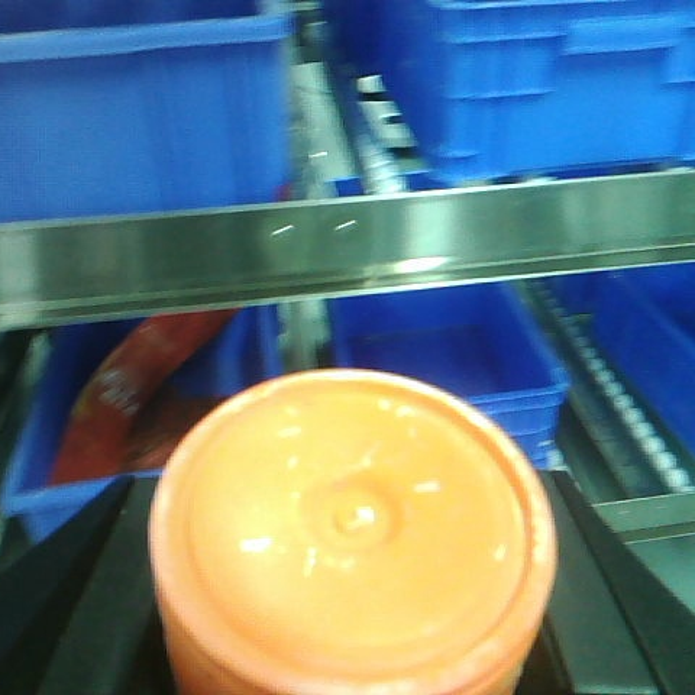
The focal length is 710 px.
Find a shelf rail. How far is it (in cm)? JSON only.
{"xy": [349, 246], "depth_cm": 63.8}
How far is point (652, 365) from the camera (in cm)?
111.5
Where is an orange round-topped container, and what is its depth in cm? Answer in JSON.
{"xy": [352, 507], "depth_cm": 8.6}
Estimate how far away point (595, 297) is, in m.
1.280
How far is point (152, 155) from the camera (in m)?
0.590
